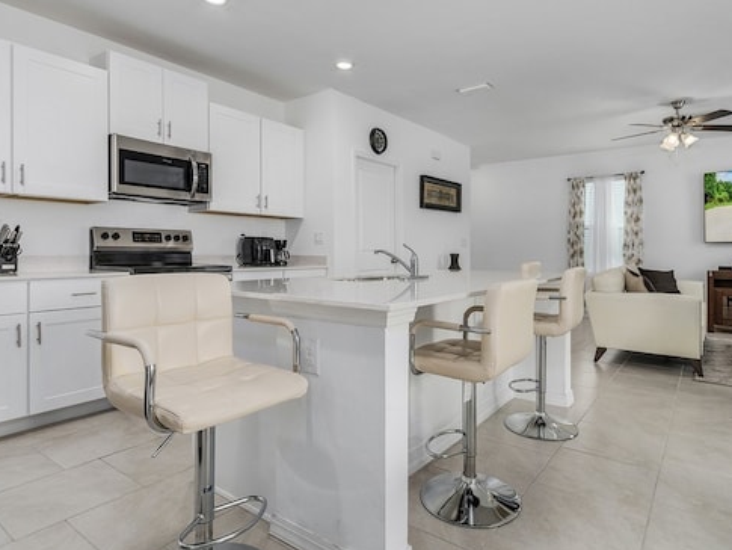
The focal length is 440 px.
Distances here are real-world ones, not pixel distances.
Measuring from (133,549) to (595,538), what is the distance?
1.72 meters

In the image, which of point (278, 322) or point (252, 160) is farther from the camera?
point (252, 160)

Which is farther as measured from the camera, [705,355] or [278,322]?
[705,355]

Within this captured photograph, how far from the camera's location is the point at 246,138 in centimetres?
395

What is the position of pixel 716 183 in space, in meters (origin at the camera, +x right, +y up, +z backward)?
(4.74, 1.24, -5.70)

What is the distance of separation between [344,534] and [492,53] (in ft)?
11.0

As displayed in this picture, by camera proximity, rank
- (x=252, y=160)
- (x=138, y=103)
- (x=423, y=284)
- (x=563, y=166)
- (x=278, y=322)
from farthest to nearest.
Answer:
(x=563, y=166), (x=252, y=160), (x=138, y=103), (x=423, y=284), (x=278, y=322)

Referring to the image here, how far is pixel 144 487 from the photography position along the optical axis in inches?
84.0

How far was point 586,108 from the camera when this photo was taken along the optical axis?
4596mm

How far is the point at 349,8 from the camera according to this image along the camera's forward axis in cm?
278

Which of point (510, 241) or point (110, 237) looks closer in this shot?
point (110, 237)

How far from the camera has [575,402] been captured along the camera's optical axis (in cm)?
311

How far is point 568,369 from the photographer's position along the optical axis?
311cm

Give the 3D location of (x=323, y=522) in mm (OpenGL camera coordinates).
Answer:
(-146, -875, -1614)

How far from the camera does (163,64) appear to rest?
3633 mm

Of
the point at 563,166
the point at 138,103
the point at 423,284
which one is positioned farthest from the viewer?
the point at 563,166

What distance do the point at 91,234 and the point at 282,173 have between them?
5.49 ft

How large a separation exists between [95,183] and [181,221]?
33.0 inches

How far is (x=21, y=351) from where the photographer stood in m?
2.66

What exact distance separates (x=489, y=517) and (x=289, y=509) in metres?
0.80

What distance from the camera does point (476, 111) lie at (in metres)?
4.78

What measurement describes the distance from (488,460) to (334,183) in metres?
2.81

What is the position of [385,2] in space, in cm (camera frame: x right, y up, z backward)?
(13, 169, -269)
